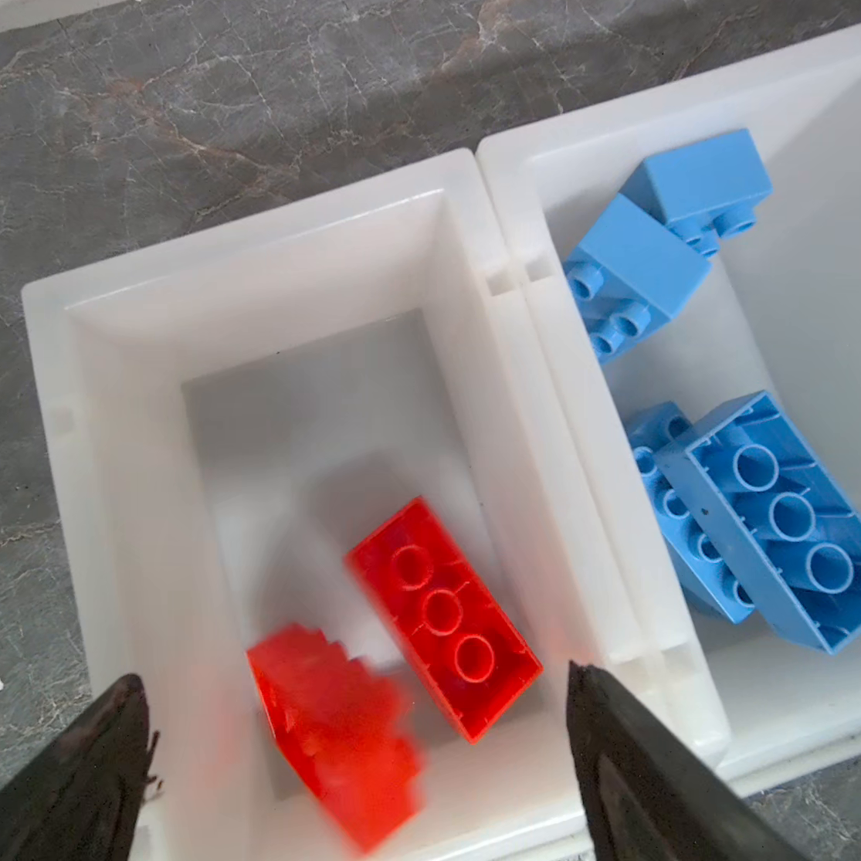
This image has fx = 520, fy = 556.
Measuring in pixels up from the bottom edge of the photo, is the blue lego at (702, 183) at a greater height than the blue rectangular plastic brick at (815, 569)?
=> yes
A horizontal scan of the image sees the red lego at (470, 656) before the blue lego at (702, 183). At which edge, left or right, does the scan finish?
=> right
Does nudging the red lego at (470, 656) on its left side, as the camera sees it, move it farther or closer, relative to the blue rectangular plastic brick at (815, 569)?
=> closer
